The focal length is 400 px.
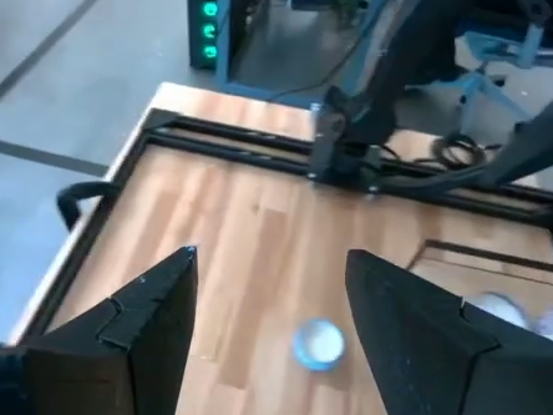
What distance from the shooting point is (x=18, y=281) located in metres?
1.43

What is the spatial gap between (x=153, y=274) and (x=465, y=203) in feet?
2.46

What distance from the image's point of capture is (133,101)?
2.14m

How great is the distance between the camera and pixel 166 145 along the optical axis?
2.454 feet

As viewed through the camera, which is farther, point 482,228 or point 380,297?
point 482,228

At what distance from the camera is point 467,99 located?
98.73 inches

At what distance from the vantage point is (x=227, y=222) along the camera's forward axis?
66.4 cm

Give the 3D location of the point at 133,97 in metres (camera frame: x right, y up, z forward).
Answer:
(-0.790, 0.608, 2.158)

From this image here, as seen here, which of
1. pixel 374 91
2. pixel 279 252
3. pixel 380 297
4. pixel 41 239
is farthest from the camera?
pixel 41 239

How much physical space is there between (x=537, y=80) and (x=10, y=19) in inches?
137.63

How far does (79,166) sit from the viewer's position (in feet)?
5.94

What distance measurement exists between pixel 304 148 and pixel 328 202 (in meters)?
0.12

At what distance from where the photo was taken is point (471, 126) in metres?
2.40

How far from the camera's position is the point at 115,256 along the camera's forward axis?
1.955ft

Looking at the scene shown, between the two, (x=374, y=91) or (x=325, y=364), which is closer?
(x=325, y=364)

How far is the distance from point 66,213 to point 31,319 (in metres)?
0.19

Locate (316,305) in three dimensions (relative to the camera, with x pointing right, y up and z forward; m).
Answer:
(0.057, -0.143, 0.595)

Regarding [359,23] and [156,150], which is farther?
[359,23]

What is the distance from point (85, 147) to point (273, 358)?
1.71 metres

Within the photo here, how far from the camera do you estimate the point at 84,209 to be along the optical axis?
639mm

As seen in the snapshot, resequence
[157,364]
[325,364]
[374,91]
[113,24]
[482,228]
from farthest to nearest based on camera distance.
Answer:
[113,24]
[482,228]
[374,91]
[325,364]
[157,364]

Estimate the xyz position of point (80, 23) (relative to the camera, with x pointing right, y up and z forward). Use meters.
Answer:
(-1.321, 1.245, 2.575)

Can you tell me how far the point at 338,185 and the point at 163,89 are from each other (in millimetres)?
428
